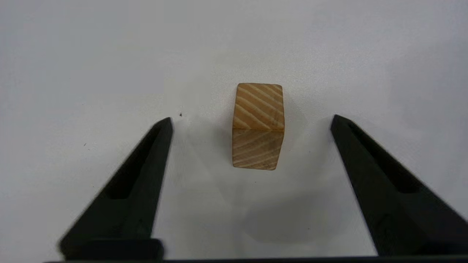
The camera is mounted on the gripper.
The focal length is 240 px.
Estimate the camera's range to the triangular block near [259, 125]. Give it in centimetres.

About 11.1 centimetres.

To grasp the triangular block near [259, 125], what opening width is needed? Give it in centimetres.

About 2.5 centimetres.

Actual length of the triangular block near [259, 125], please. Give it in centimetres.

About 4.7 centimetres.

